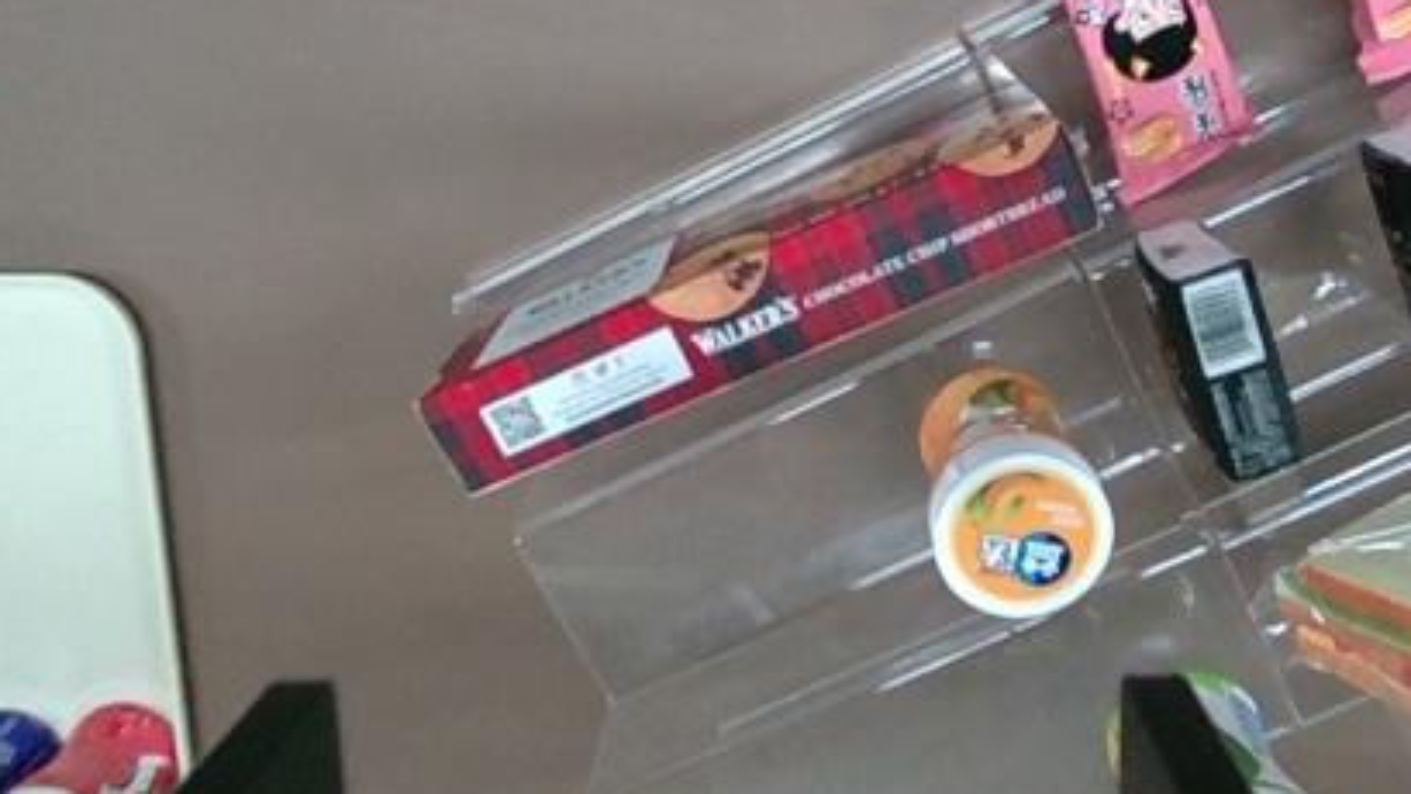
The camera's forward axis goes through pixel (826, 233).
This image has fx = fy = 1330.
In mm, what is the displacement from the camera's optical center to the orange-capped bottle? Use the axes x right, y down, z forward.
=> (55, 80, 398)
